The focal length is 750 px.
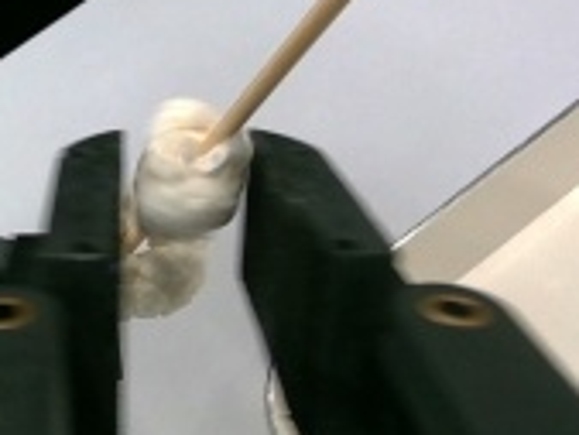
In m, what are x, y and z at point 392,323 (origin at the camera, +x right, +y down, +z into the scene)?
(0.009, 0.010, 0.075)

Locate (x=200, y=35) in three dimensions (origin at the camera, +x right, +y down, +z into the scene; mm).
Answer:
(-44, -91, 368)

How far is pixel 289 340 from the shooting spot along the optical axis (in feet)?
0.29

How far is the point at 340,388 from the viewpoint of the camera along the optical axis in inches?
3.22

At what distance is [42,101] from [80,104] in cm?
3.8

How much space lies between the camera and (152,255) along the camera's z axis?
90mm

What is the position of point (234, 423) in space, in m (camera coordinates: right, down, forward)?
(-0.016, 0.054, 0.206)

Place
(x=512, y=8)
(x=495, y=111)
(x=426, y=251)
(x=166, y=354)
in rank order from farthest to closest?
(x=512, y=8)
(x=495, y=111)
(x=166, y=354)
(x=426, y=251)

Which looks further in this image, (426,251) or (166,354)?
(166,354)

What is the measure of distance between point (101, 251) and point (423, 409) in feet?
0.10

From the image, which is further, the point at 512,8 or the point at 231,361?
the point at 512,8

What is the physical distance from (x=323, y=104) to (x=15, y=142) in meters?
0.17

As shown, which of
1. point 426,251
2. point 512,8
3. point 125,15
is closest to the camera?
point 426,251

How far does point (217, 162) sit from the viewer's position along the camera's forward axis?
9.9 centimetres

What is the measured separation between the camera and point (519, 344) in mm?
72

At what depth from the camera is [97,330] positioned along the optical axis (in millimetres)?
71

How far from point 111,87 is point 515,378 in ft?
1.08

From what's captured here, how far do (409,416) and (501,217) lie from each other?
149 millimetres

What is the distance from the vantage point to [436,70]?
0.28 metres

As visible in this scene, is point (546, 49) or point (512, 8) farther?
point (512, 8)

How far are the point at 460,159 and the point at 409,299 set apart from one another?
17.1 cm

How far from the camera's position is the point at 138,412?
22.0 cm

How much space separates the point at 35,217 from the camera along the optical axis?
0.31 meters
